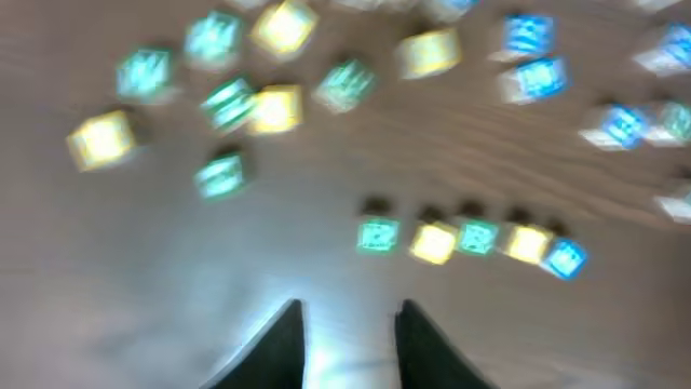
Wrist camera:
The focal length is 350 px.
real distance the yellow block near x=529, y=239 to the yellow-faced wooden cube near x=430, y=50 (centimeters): 19.8
